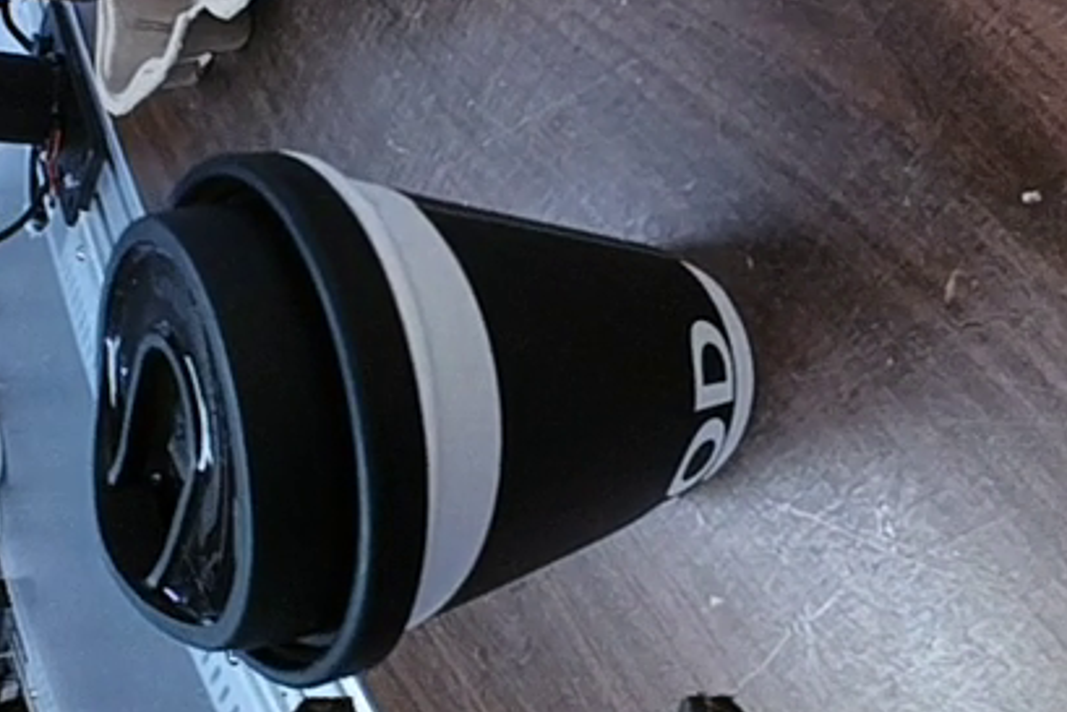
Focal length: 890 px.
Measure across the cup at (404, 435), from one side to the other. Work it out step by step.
True size ≈ 7.5 cm
Opposite edges: (340, 677), (464, 210)
Size in pixels = √((464 - 340)² + (677 - 210)²) = 483 px
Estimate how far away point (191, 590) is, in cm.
12.5
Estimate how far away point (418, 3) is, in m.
0.287
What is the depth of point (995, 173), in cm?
15.8
